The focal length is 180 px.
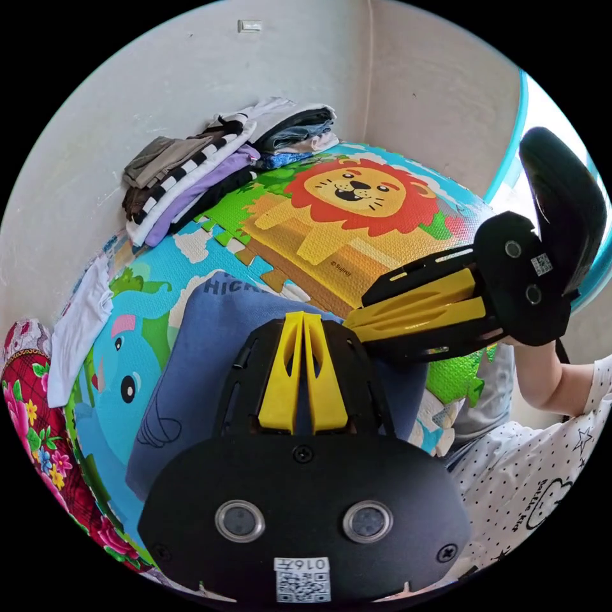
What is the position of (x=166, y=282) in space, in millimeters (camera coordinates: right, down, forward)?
(-273, -56, 281)

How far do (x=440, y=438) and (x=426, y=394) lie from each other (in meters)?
0.065

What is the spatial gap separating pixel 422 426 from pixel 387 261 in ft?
0.780

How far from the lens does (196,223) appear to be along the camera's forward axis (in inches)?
13.94

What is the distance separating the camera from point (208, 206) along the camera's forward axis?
37.3 cm

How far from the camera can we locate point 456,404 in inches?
6.52

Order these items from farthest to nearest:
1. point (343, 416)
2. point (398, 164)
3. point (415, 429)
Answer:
point (398, 164)
point (415, 429)
point (343, 416)

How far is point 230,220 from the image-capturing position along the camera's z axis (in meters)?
0.339

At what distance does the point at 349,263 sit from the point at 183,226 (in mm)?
410

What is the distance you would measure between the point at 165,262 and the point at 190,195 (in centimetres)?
18.0

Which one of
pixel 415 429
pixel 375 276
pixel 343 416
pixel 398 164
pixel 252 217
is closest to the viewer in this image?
pixel 343 416

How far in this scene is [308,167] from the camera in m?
0.438

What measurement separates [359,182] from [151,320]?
1.806ft

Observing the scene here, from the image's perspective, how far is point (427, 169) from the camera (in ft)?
1.389

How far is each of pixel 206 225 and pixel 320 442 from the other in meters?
0.445

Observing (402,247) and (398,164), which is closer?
(402,247)

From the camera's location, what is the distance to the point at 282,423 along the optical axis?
60 mm

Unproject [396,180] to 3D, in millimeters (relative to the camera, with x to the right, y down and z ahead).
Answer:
(242, -355, 376)

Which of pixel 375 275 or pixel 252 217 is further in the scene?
pixel 252 217

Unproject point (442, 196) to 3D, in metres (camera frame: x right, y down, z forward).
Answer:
(0.371, -0.314, 0.345)

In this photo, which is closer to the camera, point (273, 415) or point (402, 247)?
point (273, 415)

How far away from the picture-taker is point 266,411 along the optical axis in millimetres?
64

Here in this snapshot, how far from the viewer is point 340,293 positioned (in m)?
0.240
